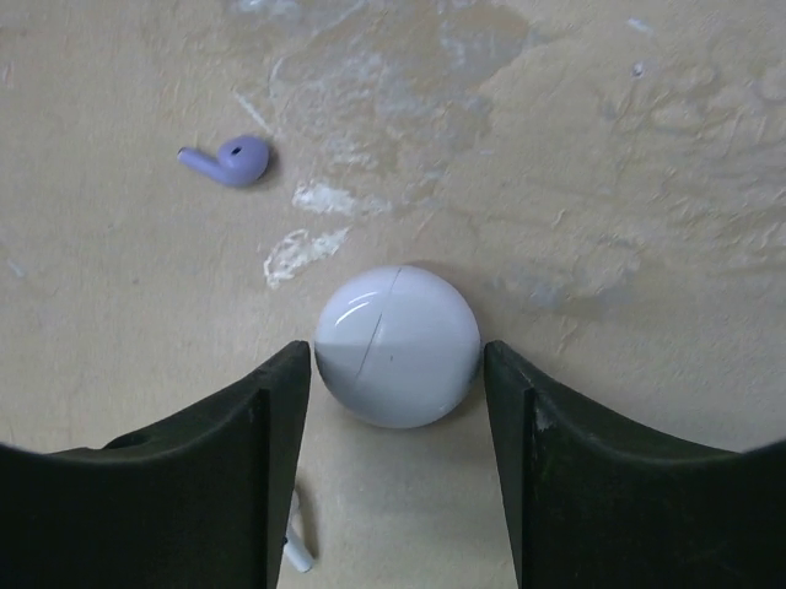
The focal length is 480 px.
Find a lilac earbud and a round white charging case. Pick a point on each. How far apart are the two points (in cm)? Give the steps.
Lilac earbud: at (238, 165), depth ≈ 15.5 cm
Round white charging case: at (397, 342), depth ≈ 13.8 cm
Difference across the image ≈ 7.6 cm
Depth difference = 15.5 - 13.8 = 1.7 cm
Total distance = sqrt(difference across the image^2 + depth difference^2) = sqrt(7.6^2 + 1.7^2) = 7.8 cm
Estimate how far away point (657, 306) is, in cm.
14.4
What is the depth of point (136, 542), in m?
0.058
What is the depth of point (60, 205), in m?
0.181
